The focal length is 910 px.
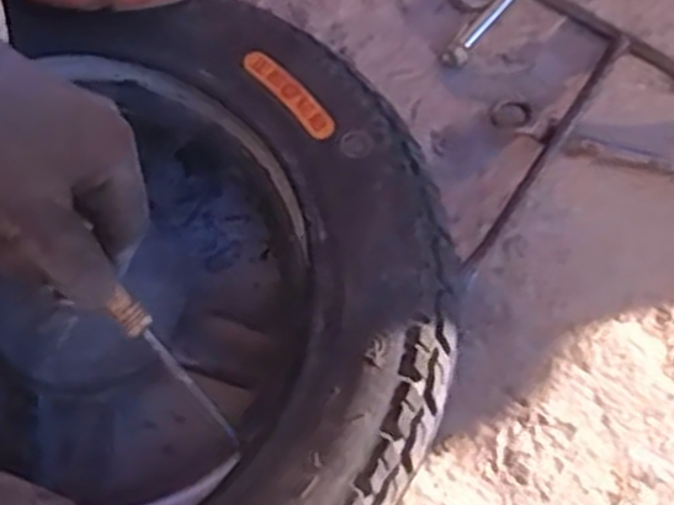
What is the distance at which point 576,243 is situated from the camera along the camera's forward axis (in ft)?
1.958

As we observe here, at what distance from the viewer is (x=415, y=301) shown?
44.3 centimetres

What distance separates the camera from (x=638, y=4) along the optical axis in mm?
663

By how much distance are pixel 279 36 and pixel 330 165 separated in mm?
90

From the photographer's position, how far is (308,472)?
0.421 m

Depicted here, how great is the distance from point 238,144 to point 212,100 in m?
0.031

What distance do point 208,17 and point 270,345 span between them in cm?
19.1

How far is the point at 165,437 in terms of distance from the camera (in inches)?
19.96

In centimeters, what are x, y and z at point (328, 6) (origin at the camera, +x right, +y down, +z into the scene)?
(-1.0, -16.6, 61.7)

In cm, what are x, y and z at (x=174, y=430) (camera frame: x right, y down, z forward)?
(-9.4, 10.1, 50.9)

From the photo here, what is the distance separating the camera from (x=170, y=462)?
0.509 metres

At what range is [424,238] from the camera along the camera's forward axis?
459mm

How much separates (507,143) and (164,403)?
0.268 m

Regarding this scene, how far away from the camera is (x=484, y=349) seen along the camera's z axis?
569 mm

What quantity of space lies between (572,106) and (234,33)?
8.89 inches

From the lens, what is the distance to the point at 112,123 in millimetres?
392

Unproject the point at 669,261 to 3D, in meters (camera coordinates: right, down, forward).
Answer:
(0.193, 0.005, 0.599)
